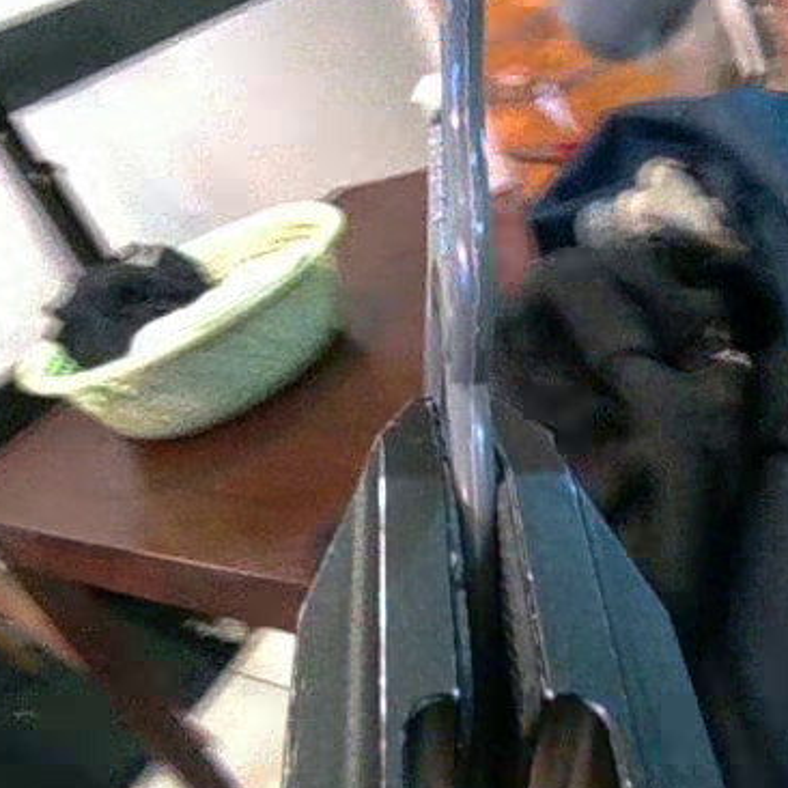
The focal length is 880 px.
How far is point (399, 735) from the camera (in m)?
0.06
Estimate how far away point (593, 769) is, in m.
0.06
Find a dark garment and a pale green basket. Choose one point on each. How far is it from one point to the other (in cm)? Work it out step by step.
Dark garment: pixel (115, 300), depth ≈ 80.2 cm
Pale green basket: pixel (201, 364), depth ≈ 62.7 cm
Difference across the image ≈ 12.6 cm
Depth difference = 80.2 - 62.7 = 17.5 cm
Total distance = √(difference across the image² + depth difference²) = √(12.6² + 17.5²) = 21.6 cm
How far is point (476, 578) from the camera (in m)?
0.08
